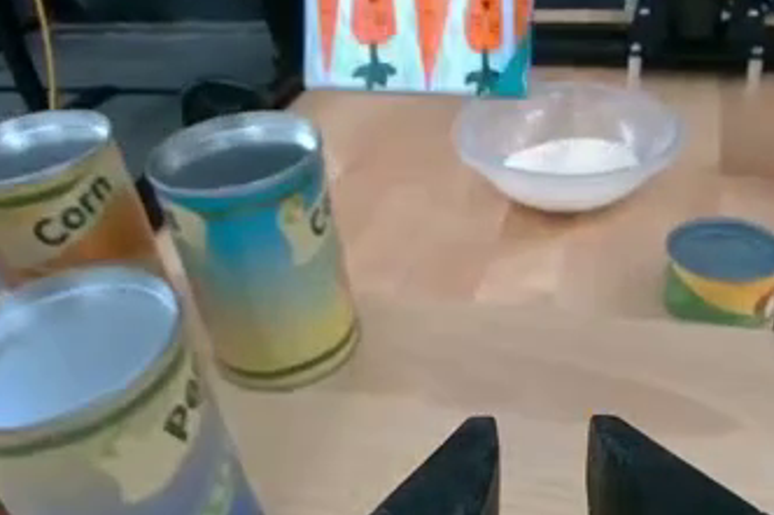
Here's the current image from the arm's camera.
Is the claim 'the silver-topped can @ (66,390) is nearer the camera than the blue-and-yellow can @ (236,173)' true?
Yes
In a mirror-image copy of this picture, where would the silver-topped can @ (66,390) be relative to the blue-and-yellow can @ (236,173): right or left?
Right
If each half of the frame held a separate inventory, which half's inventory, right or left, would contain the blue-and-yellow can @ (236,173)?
Left
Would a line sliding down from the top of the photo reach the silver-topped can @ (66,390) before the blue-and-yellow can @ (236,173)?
No
